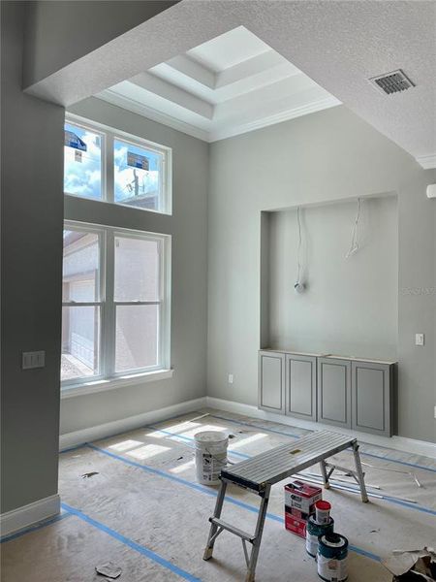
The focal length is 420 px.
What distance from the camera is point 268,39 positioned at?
6.79 ft

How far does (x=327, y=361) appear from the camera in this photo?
456 cm

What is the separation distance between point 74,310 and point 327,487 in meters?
2.86

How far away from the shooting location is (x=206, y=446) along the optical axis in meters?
3.41

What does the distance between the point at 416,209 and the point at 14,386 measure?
12.4 feet

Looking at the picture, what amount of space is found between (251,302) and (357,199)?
173cm

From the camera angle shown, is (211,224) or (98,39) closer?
(98,39)

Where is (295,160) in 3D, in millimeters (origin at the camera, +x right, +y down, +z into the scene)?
(899, -1521, 4949)

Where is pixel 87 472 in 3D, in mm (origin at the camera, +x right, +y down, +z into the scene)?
(-1097, 1530, 3570)

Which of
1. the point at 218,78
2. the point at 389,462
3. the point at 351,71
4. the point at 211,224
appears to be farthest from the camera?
the point at 211,224

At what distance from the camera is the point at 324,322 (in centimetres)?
490

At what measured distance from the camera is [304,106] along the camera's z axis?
478 centimetres

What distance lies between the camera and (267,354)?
5.08 m

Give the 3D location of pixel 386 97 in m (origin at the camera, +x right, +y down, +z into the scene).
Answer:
(1.05, -1.21, 2.66)

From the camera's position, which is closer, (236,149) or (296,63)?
(296,63)

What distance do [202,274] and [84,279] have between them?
69.1 inches

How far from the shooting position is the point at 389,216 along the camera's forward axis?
445cm

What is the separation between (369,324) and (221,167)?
2777 mm

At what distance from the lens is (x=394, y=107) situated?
279cm

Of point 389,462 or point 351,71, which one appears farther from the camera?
point 389,462

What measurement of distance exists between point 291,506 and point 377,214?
3.12 m

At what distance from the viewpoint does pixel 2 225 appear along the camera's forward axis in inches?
103

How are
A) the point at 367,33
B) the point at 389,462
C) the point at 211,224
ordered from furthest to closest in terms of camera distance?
1. the point at 211,224
2. the point at 389,462
3. the point at 367,33
